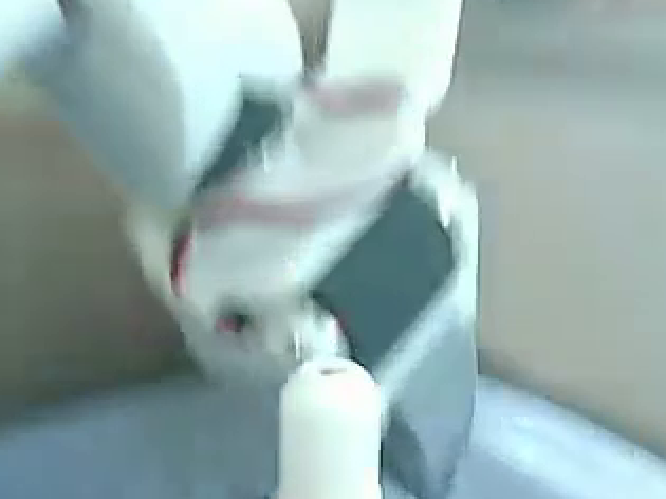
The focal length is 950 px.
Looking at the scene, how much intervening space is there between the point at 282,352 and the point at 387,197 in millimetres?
34

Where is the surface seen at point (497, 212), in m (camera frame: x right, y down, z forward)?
(0.125, -0.028, 0.725)

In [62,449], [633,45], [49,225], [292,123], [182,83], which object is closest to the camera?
[182,83]

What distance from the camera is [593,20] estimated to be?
1.879 ft

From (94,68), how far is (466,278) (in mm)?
79

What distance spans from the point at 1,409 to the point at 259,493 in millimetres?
306

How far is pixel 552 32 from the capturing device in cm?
60.4

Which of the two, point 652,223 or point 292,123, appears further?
point 652,223

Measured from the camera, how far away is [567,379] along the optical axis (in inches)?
27.29

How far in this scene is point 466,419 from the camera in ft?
0.66

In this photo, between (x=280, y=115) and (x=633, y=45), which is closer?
(x=280, y=115)

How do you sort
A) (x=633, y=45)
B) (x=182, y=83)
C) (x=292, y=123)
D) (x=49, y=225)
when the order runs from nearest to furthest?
(x=182, y=83) < (x=292, y=123) < (x=633, y=45) < (x=49, y=225)

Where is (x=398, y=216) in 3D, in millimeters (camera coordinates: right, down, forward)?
(12, -6, 176)

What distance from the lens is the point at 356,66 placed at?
20.3 cm

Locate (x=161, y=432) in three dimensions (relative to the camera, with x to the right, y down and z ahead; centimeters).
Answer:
(-12.0, 12.9, 66.9)

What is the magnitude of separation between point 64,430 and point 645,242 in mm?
418

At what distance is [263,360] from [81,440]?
20.60 inches

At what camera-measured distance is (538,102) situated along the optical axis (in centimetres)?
66.3

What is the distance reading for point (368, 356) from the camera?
17.6 cm

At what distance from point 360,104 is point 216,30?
34mm

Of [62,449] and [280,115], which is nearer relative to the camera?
[280,115]

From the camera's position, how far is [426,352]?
187 millimetres

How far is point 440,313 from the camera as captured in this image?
0.19 m
